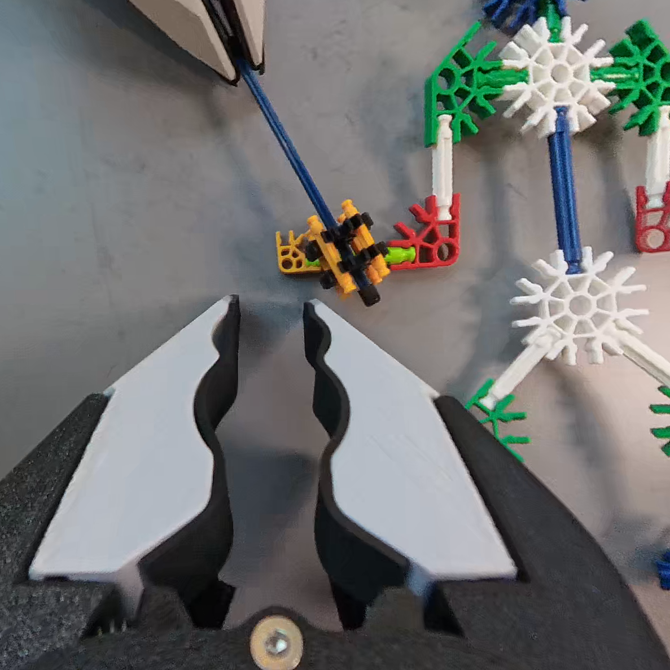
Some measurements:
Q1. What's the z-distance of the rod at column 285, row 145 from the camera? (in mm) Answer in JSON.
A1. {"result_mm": 151}

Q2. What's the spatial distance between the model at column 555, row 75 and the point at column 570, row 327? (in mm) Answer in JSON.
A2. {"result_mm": 84}

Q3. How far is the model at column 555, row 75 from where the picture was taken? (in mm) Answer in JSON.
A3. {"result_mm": 166}

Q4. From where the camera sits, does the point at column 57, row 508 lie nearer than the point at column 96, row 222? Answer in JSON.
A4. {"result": true}

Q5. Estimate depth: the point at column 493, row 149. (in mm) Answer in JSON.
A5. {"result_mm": 176}

